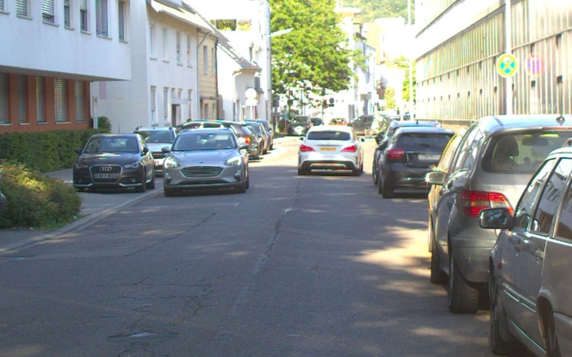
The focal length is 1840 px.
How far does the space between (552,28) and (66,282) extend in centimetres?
2825

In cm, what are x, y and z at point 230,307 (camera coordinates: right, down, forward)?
(-44, 102, 1466)

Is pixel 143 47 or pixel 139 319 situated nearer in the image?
pixel 139 319

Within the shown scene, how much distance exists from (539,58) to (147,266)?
29.2 metres

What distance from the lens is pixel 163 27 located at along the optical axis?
247 ft

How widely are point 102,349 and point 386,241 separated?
11521 millimetres

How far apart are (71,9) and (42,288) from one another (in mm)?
39623

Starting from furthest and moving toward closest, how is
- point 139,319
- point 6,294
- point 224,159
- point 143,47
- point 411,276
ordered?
point 143,47 → point 224,159 → point 411,276 → point 6,294 → point 139,319

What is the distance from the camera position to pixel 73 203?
3058 cm

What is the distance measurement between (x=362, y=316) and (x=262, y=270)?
4.23 meters

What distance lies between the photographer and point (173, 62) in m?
78.1

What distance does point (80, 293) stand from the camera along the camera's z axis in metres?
16.4

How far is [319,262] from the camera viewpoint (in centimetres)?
1959

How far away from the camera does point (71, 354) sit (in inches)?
475

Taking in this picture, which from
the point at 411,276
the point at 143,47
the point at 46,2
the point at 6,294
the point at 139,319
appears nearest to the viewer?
the point at 139,319

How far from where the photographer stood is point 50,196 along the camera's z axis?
29.6 m

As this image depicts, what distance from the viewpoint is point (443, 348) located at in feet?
40.4

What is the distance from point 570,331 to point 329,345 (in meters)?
3.68

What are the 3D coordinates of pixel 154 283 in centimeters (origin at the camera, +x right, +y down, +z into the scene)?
(-123, 98, 1721)

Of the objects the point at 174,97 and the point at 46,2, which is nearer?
the point at 46,2

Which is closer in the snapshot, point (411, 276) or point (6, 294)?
point (6, 294)

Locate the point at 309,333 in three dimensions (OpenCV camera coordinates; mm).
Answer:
(163, 1084, 12994)

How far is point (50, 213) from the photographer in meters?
29.1
